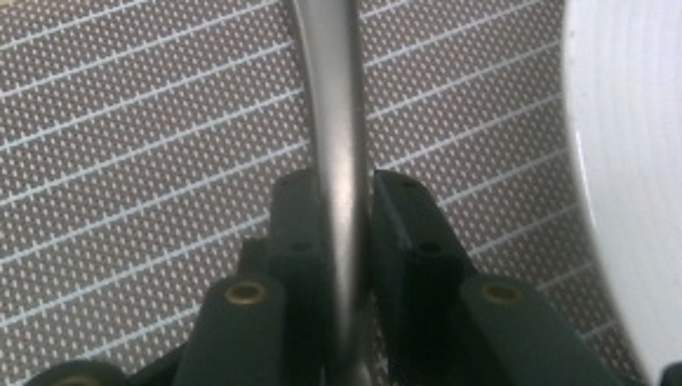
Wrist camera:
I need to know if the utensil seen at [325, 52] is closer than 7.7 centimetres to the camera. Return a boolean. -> false
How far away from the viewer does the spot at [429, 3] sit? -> around 13.0 centimetres
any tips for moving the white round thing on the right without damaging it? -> Treat it as possibly breakable: grip it gently by the rim, keep it level and set it down softly.
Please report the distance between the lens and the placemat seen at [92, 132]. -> around 11.2 centimetres
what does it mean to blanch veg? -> Boil briefly, then chill in ice water
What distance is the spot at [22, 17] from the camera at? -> around 11.7 centimetres
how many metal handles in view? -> There is one metal handle in view.
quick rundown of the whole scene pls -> A shiny metal handle runs down the middle between the black gripper fingers. Beneath it is a dark woven-looking surface with pale stripes, and part of a white curved object, likely a plate, shows on the right.
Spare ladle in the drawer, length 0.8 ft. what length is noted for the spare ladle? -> The spare ladle is noted as 0.8 ft long.
